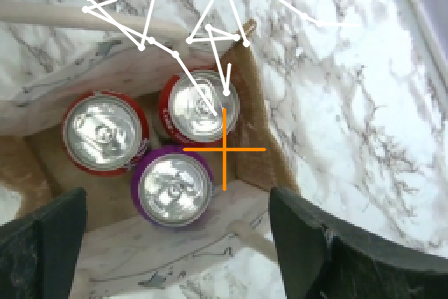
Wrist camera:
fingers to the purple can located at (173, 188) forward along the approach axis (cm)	6
